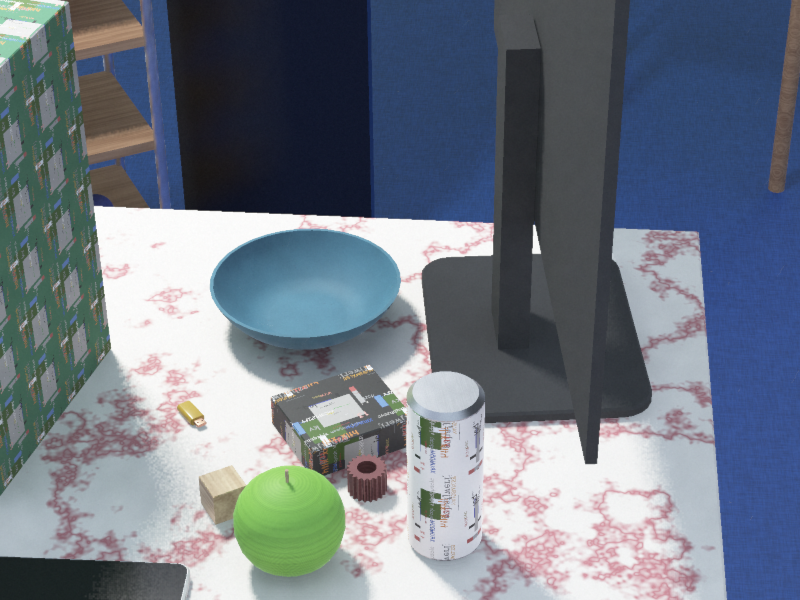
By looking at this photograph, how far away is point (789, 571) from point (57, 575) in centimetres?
138.7

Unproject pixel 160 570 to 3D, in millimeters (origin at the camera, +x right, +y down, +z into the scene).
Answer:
(-167, 188, 1284)

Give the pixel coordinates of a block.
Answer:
[220, 493]

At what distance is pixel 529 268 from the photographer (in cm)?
144.3

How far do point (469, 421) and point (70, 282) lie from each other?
36.2 cm

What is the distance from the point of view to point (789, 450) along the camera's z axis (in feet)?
8.651

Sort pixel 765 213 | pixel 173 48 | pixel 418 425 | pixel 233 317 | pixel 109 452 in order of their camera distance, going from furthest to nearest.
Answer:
pixel 765 213
pixel 173 48
pixel 233 317
pixel 109 452
pixel 418 425

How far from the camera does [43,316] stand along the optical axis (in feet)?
4.519

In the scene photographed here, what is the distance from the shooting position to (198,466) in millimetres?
1387

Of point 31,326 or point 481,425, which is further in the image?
point 31,326

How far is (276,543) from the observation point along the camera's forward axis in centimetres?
124.7

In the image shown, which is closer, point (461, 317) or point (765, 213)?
point (461, 317)

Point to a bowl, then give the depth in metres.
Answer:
(305, 287), 1.570 metres

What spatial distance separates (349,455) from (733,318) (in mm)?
1624

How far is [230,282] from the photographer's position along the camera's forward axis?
154.0 centimetres

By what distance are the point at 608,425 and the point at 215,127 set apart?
5.007ft

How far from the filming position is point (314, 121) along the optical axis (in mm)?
2816

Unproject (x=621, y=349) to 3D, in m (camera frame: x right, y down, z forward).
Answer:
(0.178, 0.040, 1.486)

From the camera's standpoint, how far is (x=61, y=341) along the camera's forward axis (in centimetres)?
141.5
